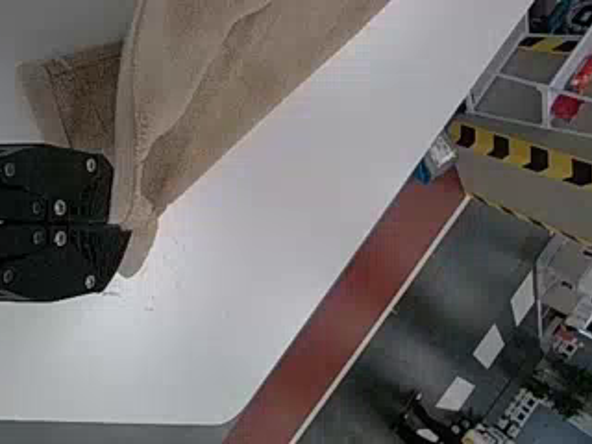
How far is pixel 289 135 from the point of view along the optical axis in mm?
406

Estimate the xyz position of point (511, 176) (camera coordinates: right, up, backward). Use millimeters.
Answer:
(1200, 254, -2334)

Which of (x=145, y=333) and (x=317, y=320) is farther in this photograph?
(x=317, y=320)

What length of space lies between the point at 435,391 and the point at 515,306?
6.833 ft

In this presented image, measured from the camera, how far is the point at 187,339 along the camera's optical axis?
0.436m

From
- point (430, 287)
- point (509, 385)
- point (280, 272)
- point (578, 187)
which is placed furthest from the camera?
point (509, 385)

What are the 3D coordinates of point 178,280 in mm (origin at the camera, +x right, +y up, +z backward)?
(-116, -58, -389)

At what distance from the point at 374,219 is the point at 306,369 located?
7.047 feet

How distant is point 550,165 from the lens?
2.037 m

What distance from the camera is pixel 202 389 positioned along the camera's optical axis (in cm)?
49.6

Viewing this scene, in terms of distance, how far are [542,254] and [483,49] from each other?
20.837 ft

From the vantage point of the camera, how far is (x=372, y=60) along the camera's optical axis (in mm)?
441

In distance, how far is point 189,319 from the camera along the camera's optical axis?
0.425 metres

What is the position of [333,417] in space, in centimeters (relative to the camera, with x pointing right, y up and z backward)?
(29.9, -157.3, -326.1)

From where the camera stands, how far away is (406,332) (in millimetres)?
3539

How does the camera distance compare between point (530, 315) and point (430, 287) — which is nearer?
point (430, 287)

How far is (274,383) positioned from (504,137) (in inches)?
72.59

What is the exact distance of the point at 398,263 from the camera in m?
2.766

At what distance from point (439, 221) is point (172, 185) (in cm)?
282.6

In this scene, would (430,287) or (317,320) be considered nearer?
(317,320)

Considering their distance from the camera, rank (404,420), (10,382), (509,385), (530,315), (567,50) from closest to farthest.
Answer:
(10,382)
(567,50)
(404,420)
(530,315)
(509,385)

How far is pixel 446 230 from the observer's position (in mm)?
3101

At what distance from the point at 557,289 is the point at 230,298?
831.8 centimetres
